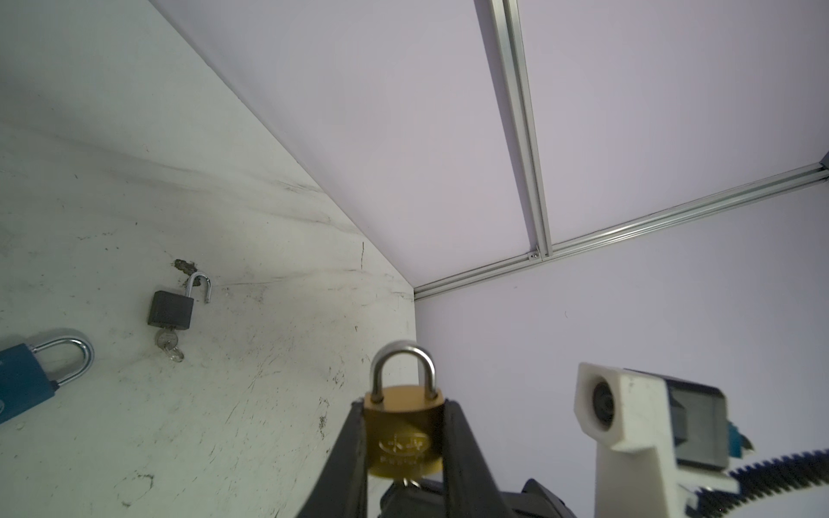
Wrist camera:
If I tell you to grab whichever is farther right in the image, which do you take, the black padlock at (171, 308) or the brass padlock at (404, 409)? The brass padlock.
If this image were shown on a transparent display and viewed from its back, is the black padlock at (171, 308) to the left or right of the brass padlock at (404, 409)? Right.
If the rule is 'grab the brass padlock at (404, 409) unless it is closer to the camera than the black padlock at (171, 308)', should the brass padlock at (404, 409) be grabbed? No.
If the rule is 'grab the brass padlock at (404, 409) unless it is closer to the camera than the black padlock at (171, 308)', should the brass padlock at (404, 409) be grabbed? No.
